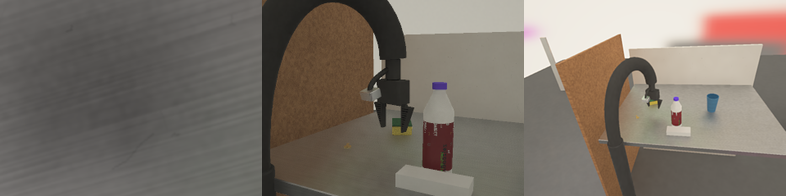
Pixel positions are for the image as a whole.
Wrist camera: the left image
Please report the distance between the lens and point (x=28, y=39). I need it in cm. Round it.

14 centimeters.

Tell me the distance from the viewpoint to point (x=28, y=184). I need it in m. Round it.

0.15 meters.

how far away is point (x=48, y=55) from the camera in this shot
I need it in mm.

139 millimeters.

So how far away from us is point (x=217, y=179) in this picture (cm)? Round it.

15 centimeters.

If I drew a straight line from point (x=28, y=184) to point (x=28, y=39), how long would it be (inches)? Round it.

2 inches.

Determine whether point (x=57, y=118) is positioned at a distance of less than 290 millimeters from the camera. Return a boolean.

True

